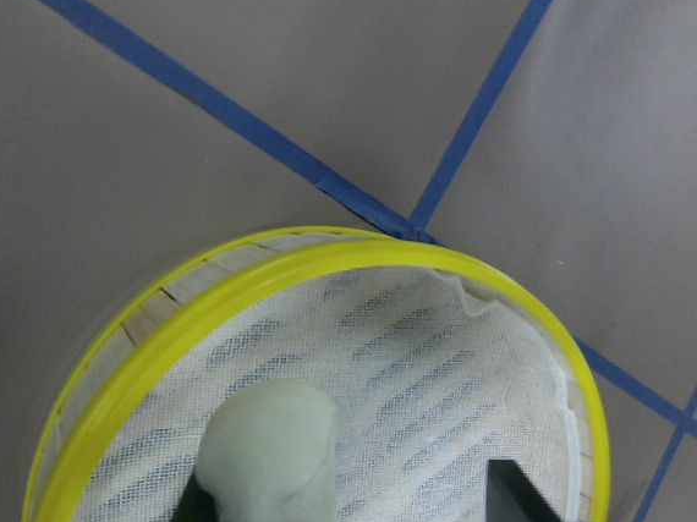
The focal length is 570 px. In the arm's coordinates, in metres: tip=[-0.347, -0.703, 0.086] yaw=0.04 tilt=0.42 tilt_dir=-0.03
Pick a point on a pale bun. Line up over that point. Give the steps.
Pale bun: at (275, 465)
Where the gripper would land: (258, 397)
Offset right in the picture ≈ -0.026 m (measured parallel to the ground, though from here the point appears right of the landing spot)
Offset up in the picture ≈ 0.016 m (measured parallel to the ground, though from here the point appears below the landing spot)
Picture right, in the arm's axes = (cos(yaw), sin(yaw)) = (cos(0.04), sin(0.04)) = (0.999, 0.040)
Picture up, in the arm's axes = (-sin(yaw), cos(yaw)) = (-0.040, 0.999)
Move = offset right × picture right + offset up × picture up = -0.026 × (0.999, 0.040) + 0.016 × (-0.040, 0.999) = (-0.027, 0.015) m
New position = tip + move = (-0.347, -0.703) + (-0.027, 0.015) = (-0.374, -0.688) m
Length of the move = √((-0.027)² + 0.015²) = 0.031 m
Lined up to begin with (within 0.02 m)? 0.031 ≥ 0.02, so no
